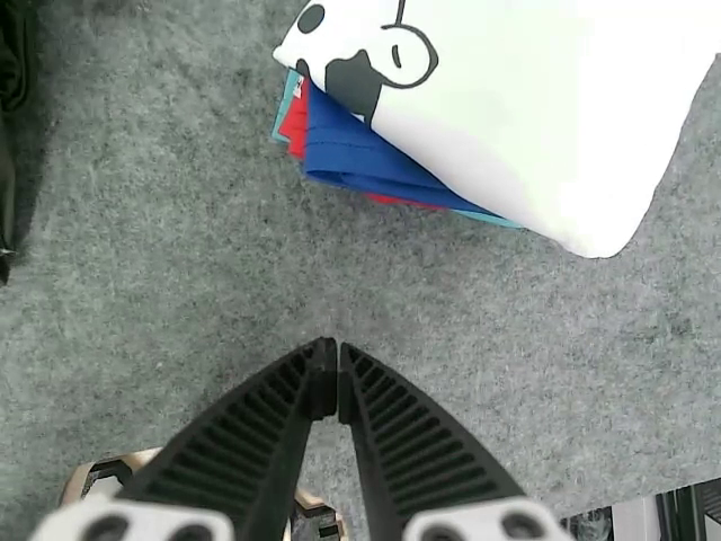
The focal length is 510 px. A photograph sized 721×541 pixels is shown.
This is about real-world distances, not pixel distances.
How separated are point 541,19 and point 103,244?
0.685 feet

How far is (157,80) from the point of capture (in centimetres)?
22.9

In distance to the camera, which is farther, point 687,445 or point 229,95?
point 687,445

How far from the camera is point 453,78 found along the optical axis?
0.18 meters

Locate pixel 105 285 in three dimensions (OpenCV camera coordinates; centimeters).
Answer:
(-12.5, 0.7, 23.9)

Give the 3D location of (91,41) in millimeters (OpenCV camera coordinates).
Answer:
(-122, -100, 222)

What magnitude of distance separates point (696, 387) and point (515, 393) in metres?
0.11

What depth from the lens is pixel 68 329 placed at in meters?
0.24

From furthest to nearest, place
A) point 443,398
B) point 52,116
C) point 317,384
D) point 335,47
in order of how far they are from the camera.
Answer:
point 443,398, point 52,116, point 335,47, point 317,384

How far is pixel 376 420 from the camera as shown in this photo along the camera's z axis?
4.03 inches

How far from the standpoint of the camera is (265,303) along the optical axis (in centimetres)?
25.2

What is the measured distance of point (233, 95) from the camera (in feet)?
0.77

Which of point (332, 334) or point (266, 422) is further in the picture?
point (332, 334)

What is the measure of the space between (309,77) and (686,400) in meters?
0.28

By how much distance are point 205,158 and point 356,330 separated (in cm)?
11.1

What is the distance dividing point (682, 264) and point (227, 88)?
10.17 inches

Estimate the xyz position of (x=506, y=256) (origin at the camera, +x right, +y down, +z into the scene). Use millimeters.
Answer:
(71, -8, 269)

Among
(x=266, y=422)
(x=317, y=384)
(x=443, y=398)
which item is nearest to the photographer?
(x=266, y=422)

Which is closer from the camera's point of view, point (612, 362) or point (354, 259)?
point (354, 259)

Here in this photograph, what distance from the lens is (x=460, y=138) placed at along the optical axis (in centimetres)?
17.7

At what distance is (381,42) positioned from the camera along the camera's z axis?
0.18 meters

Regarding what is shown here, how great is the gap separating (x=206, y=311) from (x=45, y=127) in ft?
0.35

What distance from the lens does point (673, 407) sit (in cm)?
29.9
